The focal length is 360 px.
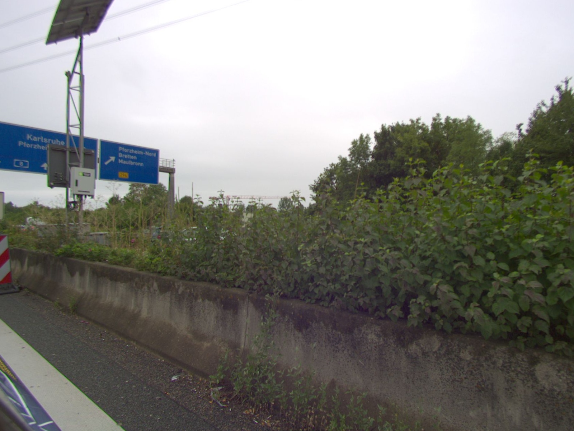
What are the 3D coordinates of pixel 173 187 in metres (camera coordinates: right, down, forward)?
(-14.39, -3.48, 45.99)

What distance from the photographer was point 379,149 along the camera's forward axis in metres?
35.6

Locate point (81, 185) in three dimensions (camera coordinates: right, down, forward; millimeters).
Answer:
(-5284, -763, 9436)

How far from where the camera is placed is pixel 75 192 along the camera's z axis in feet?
30.9

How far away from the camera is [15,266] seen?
9435mm

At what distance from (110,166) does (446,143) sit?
3456 cm

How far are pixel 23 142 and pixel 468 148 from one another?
3917 centimetres

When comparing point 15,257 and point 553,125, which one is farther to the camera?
point 553,125

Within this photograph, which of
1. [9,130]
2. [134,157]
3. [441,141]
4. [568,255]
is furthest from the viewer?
[134,157]

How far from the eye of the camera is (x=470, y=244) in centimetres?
213

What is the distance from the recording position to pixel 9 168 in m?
33.7

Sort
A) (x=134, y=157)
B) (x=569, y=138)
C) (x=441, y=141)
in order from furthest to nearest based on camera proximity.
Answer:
1. (x=134, y=157)
2. (x=441, y=141)
3. (x=569, y=138)

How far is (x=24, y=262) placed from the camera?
28.7ft

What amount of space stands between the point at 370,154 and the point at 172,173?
24.9 metres

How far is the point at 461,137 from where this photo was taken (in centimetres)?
2948

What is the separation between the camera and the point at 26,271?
27.6 feet

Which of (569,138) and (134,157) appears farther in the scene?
(134,157)

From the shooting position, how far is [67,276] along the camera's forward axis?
6.57 meters

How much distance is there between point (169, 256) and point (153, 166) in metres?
42.1

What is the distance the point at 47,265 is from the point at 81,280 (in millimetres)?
2019

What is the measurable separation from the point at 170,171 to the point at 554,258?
154 feet

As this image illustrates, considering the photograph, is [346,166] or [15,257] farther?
[346,166]

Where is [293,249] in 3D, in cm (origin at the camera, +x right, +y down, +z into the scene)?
(7, 32, 341)
